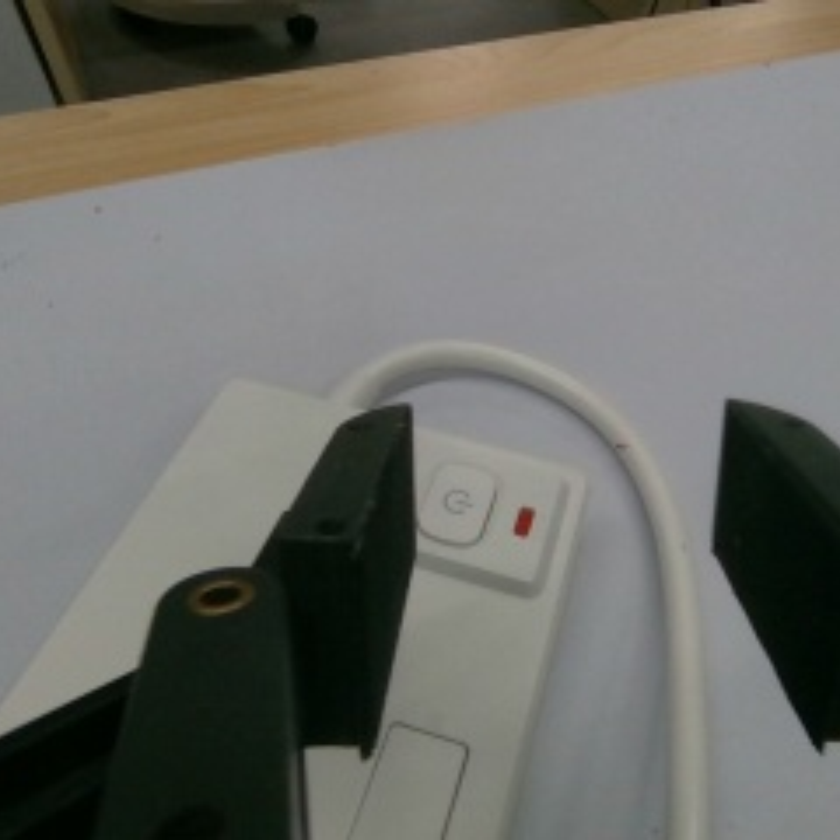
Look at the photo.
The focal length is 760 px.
Q1. Jaw opening for the square power button at pixel x=456, y=495?
Options: 0.9in | 0.5in
A1. 0.5in

Q2. What is the true 3D distance from the small red indicator at pixel x=523, y=519 to the power strip at pixel x=467, y=610?
A2. 0.9in.

Q3. Quick one: depth of the power strip at pixel x=467, y=610?
Options: 26.5in | 2.6in | 12.1in | 5.6in
A3. 5.6in

